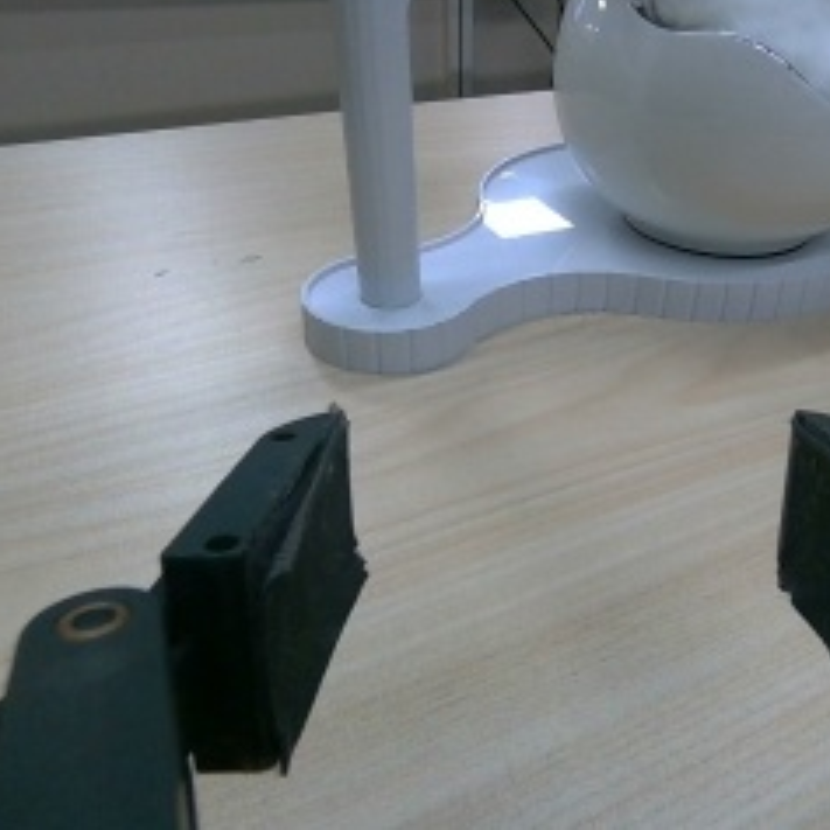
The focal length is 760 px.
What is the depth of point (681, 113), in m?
0.228
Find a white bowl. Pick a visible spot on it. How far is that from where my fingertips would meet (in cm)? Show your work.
Where the fingertips would meet: at (576, 452), depth ~ 11.2 cm
White bowl: at (716, 148), depth ~ 23.0 cm
Ahead = object depth - fingertip depth = 23.0 - 11.2 = 11.8 cm
Right of the fingertips ~ 5.4 cm
Down from the fingertips ~ -8.5 cm
Total distance = sqrt(ahead**2 + right**2 + down**2) = sqrt(11.8**2 + 5.4**2 + (-8.5)**2) = 15.5 cm
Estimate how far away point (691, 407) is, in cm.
21.9
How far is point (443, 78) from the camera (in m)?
1.550
